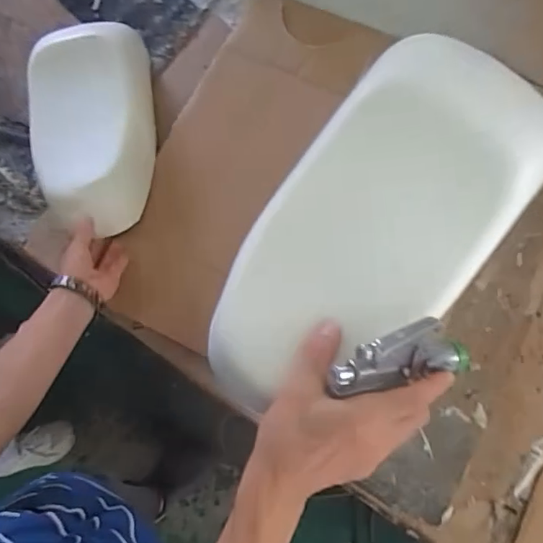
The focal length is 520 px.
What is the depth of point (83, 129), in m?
0.778
